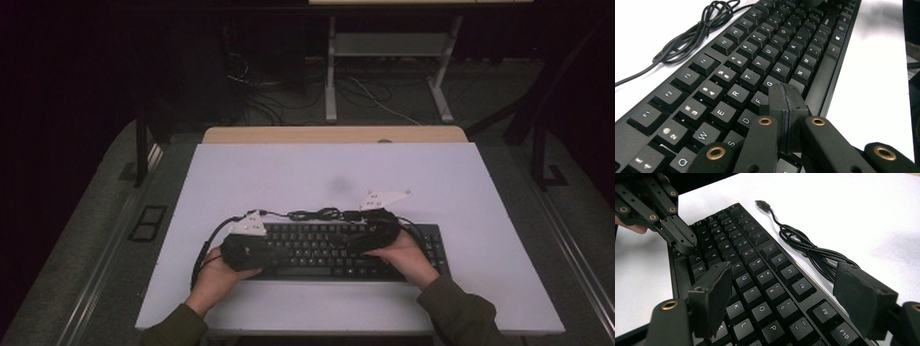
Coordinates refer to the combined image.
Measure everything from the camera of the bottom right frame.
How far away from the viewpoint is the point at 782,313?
0.407 feet

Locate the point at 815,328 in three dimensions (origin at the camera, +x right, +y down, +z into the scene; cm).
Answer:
(3.6, 5.0, 11.5)

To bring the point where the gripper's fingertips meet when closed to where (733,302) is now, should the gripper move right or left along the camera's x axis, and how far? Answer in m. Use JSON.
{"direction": "left", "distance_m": 0.039}

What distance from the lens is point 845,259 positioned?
0.159 meters

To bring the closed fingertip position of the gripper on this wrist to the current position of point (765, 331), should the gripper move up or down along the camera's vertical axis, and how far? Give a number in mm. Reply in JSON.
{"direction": "down", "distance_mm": 46}

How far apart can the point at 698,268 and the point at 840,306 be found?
5.89 inches

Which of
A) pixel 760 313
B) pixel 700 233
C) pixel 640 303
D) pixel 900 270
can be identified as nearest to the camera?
pixel 760 313

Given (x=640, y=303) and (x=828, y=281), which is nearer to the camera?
(x=828, y=281)

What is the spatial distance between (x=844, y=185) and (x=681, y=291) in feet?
0.981

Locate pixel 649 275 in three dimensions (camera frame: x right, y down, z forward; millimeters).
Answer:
(-161, 21, 211)

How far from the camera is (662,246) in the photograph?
25.0 centimetres

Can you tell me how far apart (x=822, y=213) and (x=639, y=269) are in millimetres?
280

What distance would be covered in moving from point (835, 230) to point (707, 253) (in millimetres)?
166

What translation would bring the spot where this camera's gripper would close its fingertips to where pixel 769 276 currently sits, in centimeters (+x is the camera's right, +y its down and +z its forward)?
(-0.6, 0.7, 3.7)

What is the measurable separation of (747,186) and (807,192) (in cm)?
13.7

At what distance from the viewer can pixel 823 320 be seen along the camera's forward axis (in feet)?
0.374

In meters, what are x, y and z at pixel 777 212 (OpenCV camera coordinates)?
(0.018, -0.079, 0.257)

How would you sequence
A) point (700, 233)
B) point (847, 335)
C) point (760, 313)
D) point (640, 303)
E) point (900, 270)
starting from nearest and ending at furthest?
point (847, 335)
point (760, 313)
point (900, 270)
point (640, 303)
point (700, 233)

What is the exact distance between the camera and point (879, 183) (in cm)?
25.7

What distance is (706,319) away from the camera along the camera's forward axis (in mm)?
64

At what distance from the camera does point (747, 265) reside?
0.548 ft

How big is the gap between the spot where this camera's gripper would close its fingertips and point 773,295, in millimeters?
33

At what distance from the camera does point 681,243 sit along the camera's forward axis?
6.25 inches

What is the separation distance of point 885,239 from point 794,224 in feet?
0.367

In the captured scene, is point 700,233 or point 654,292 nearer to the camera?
point 654,292

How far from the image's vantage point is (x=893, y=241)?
0.577 feet
